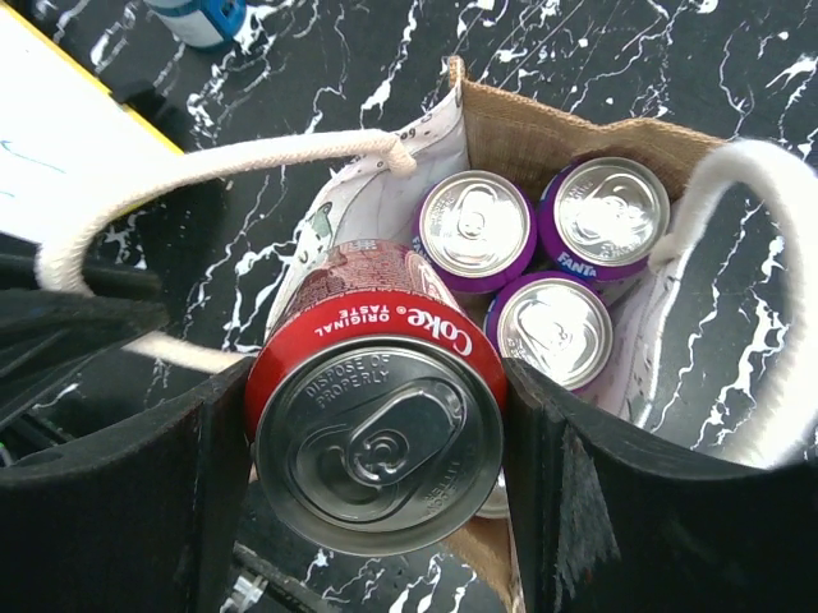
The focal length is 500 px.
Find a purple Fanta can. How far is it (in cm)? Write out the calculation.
Pixel: (603, 213)
Edges: (603, 158), (603, 280)
Apparent span = 280 - 158 = 122 px
Actual span ≈ 5.9 cm
Distance from the camera = focal length · actual span / apparent span = 500 · 5.9 / 122 = 24.2 cm
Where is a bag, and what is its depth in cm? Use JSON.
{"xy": [487, 128], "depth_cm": 25.2}
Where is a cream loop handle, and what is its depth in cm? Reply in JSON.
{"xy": [60, 256], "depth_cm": 14.9}
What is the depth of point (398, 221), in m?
0.277
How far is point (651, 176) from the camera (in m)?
0.239
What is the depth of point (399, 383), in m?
0.108
